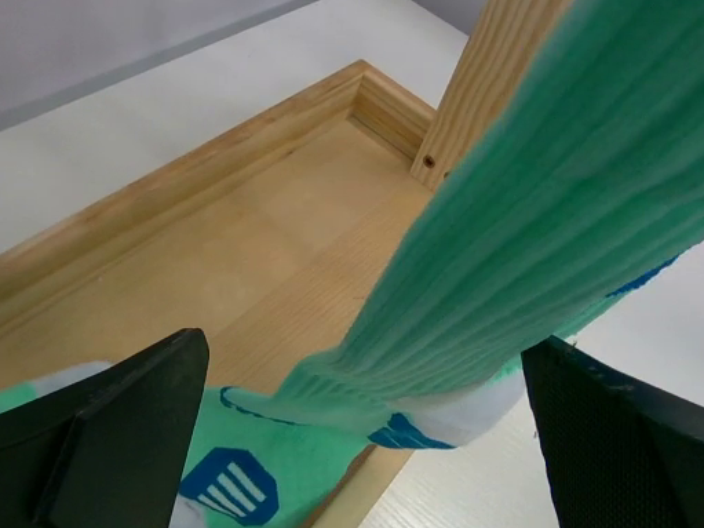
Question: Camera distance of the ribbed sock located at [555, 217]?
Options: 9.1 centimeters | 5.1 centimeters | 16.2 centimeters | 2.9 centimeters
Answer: 9.1 centimeters

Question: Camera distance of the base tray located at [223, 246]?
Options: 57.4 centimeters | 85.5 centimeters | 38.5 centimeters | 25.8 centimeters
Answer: 38.5 centimeters

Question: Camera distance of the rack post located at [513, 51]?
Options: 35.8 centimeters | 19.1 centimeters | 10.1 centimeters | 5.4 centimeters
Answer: 35.8 centimeters

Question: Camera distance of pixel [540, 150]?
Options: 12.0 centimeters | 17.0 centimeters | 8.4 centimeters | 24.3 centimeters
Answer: 8.4 centimeters

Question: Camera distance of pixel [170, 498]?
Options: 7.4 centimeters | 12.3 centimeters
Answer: 12.3 centimeters

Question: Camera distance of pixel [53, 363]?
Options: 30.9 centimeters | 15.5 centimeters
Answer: 30.9 centimeters

